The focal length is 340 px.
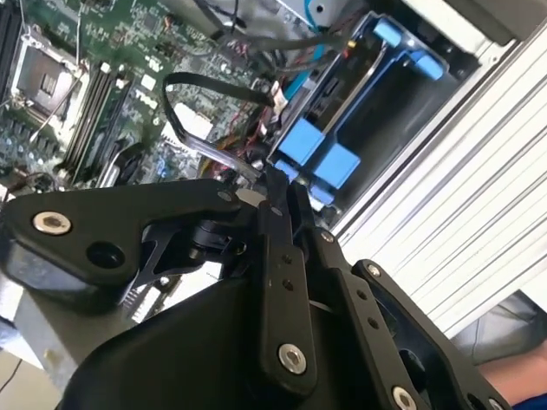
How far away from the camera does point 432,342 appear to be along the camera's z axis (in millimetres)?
93

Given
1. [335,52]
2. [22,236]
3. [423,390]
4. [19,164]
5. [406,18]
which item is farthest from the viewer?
[19,164]

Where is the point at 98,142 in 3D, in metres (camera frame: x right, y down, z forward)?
(-0.198, -0.071, 0.384)

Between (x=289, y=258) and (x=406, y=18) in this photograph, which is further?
(x=406, y=18)

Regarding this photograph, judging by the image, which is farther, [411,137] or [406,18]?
[411,137]

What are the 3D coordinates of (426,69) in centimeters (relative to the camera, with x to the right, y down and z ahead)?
(9.0, -8.0, 20.1)

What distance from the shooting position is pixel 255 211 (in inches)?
4.69

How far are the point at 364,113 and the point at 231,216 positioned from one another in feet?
0.929

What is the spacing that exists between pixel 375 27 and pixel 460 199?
0.874 feet

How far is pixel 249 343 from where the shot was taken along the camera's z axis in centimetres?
7.0

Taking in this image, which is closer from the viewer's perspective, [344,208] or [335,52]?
[335,52]

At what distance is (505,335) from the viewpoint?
25.61 inches

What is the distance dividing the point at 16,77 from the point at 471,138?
0.505 m

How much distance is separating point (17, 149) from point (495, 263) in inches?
23.90

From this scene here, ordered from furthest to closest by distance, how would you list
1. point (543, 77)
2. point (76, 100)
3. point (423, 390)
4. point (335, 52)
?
point (76, 100), point (543, 77), point (335, 52), point (423, 390)

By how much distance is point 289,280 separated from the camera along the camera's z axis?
0.086 metres

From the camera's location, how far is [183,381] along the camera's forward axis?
0.059m

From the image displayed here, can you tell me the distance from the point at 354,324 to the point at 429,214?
14.24 inches

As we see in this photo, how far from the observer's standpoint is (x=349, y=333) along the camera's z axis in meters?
0.081

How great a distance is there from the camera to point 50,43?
355 mm

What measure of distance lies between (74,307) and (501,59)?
224 millimetres

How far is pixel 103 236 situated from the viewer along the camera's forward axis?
73 millimetres

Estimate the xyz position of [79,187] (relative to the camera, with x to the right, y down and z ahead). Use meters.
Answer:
(-0.237, -0.021, 0.415)
